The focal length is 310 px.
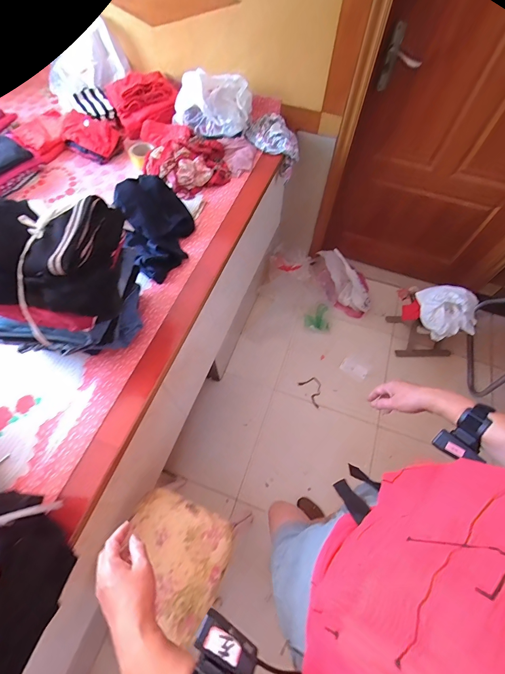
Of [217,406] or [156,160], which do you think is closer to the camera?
[156,160]

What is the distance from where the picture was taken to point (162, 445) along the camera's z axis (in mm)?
1062

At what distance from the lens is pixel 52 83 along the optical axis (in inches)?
47.35

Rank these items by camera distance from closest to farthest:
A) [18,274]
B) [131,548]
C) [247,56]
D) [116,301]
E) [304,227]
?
[131,548]
[18,274]
[116,301]
[247,56]
[304,227]

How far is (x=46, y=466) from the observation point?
0.634 meters

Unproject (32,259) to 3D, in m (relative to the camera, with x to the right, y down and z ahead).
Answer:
(-0.377, -0.133, 0.522)

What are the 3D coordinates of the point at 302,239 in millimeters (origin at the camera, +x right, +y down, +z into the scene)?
(263, -514, 1613)

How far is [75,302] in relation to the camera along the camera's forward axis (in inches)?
21.16

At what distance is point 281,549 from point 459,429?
1.377 feet

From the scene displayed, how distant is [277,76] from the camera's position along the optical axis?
44.23 inches

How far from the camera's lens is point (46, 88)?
124.4 centimetres

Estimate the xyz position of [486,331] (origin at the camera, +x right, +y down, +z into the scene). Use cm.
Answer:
(117.5, -2.7, 153.4)

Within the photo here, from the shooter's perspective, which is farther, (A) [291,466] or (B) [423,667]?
(A) [291,466]

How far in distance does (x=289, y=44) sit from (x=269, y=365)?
1266 millimetres

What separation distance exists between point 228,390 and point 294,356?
37.4cm

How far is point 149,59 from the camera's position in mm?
1149

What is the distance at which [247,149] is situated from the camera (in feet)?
3.557

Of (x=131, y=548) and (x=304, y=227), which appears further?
(x=304, y=227)

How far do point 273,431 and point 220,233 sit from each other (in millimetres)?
892

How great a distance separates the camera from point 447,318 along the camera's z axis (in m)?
1.298

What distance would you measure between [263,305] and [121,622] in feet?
4.455

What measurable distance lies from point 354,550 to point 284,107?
1.370 m

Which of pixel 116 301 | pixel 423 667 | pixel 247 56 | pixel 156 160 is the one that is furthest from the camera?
pixel 247 56
